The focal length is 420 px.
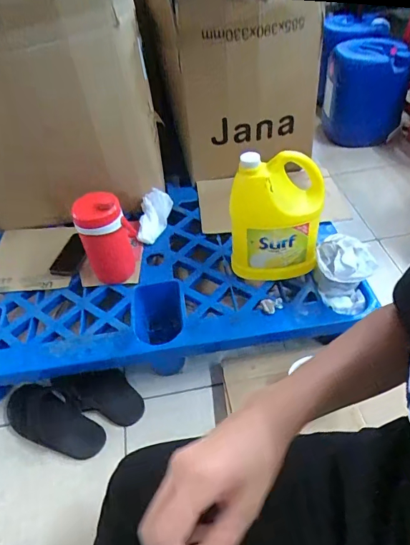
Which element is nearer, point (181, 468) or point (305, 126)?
point (181, 468)

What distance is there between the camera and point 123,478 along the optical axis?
2.193 ft

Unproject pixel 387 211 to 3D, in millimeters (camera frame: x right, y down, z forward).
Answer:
(598, -199, 1354)

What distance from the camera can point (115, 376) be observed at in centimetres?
96.9

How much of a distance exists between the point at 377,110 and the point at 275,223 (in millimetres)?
1025

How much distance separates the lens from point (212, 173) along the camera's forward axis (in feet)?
4.135

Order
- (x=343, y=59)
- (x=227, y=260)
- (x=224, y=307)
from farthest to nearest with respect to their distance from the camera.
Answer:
(x=343, y=59) > (x=227, y=260) > (x=224, y=307)

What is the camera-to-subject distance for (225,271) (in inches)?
42.07

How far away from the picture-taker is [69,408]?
37.61 inches

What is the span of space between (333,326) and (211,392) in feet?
1.044

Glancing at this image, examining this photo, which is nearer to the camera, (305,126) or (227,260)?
(227,260)

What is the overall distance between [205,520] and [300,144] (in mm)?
1158

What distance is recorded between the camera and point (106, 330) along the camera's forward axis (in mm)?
949

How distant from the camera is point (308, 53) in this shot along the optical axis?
109.2 centimetres

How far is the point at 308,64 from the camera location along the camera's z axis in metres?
1.123

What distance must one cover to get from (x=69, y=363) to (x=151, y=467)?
0.317 meters

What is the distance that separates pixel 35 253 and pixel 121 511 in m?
0.913

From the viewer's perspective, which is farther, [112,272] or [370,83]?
[370,83]

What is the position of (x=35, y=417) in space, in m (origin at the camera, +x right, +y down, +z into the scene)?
(-0.387, 0.332, 0.953)

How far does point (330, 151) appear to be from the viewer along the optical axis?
5.071ft

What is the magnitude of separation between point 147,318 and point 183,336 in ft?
0.644

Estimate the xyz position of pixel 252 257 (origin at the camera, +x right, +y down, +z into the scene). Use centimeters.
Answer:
(11.0, -3.4, 94.7)

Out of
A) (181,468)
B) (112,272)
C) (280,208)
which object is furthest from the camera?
(112,272)
